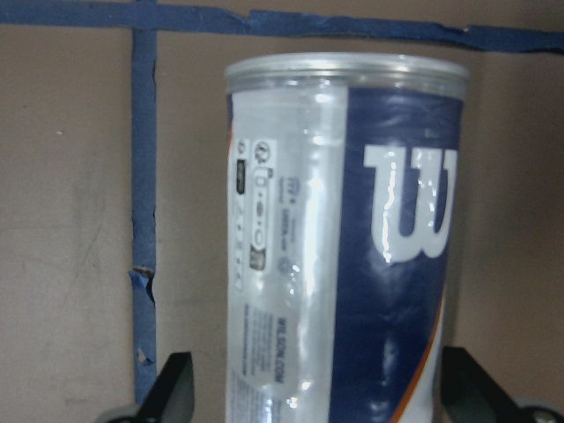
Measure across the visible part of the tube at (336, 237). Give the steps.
True span: about 6.6 cm
Endpoints: (227, 237), (448, 237)
Span in pixels = 448 - 227 = 221 px
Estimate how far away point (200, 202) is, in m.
0.177
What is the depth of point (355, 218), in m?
0.107
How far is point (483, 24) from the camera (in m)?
0.169
